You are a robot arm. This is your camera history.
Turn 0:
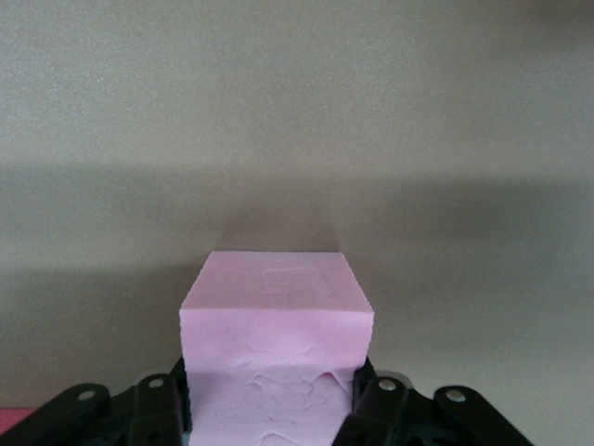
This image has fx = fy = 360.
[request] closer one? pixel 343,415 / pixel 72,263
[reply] Pixel 343,415
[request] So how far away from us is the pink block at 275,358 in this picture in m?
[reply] 0.111 m
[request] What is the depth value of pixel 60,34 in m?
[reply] 0.140 m
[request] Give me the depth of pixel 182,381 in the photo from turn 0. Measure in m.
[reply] 0.121 m
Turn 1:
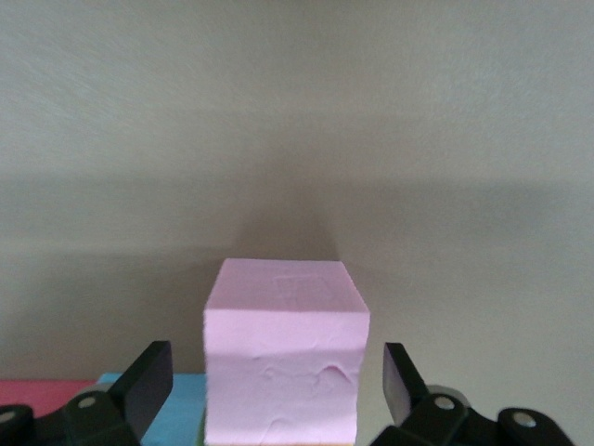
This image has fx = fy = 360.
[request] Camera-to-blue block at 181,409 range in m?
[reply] 0.175 m
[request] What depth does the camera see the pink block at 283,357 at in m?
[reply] 0.124 m
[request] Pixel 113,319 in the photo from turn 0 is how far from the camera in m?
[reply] 0.170 m
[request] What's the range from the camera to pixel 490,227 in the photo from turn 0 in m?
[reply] 0.173 m
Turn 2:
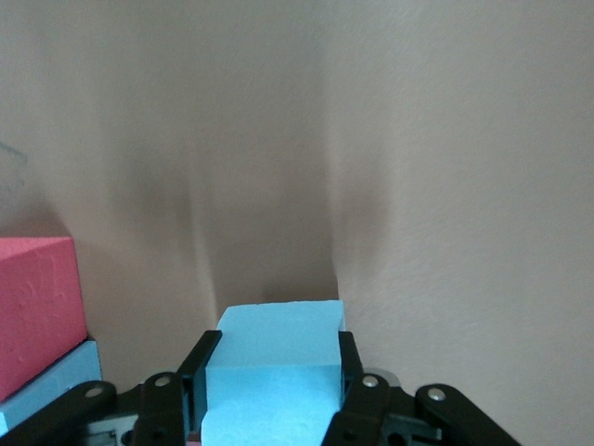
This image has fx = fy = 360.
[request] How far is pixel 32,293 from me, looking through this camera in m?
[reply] 0.173 m
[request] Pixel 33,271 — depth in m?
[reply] 0.174 m
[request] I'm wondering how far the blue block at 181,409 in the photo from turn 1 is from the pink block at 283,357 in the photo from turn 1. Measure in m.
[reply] 0.086 m
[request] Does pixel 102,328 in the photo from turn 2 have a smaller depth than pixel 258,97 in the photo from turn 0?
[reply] No
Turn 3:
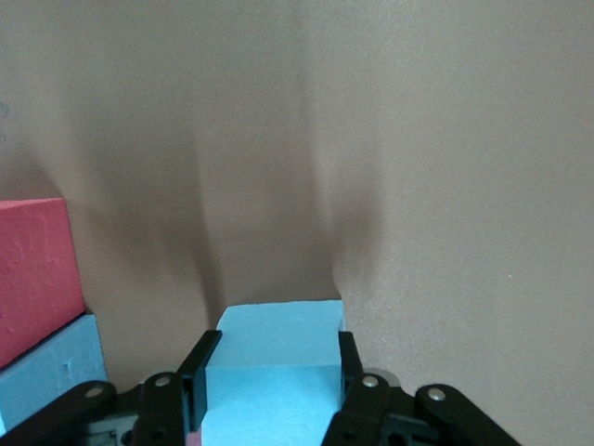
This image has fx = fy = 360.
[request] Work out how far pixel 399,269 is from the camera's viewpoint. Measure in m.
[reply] 0.177 m
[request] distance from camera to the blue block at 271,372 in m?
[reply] 0.127 m
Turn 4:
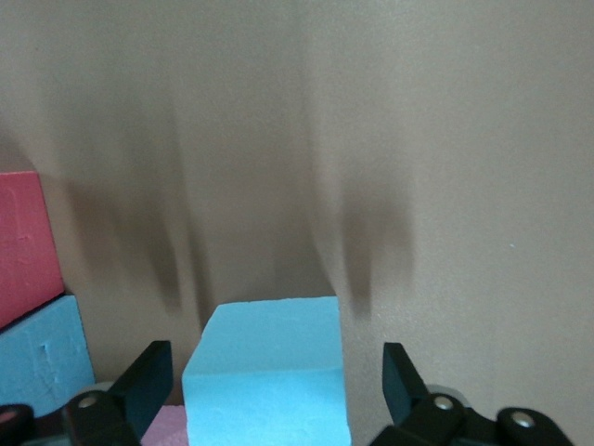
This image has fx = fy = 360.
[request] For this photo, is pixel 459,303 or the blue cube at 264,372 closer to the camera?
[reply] The blue cube at 264,372
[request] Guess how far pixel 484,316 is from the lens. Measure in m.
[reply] 0.173 m
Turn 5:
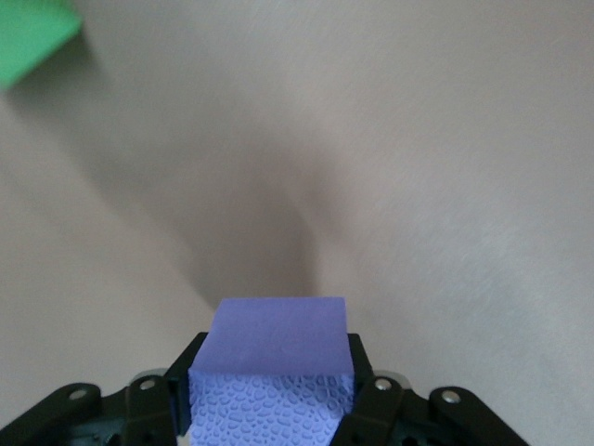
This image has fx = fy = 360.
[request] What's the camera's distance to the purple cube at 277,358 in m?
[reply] 0.128 m
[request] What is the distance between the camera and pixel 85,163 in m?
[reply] 0.215 m
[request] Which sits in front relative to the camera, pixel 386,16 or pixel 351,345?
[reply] Pixel 351,345
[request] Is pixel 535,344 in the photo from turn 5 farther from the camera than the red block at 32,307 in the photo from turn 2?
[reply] Yes
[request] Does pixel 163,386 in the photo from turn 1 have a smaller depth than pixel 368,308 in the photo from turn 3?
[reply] Yes
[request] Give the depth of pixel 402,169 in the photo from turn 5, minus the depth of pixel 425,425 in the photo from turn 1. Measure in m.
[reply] 0.102 m
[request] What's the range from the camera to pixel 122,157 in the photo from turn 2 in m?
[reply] 0.189 m
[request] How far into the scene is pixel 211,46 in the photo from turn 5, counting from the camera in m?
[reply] 0.188 m
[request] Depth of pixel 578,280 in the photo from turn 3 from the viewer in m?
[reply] 0.174 m
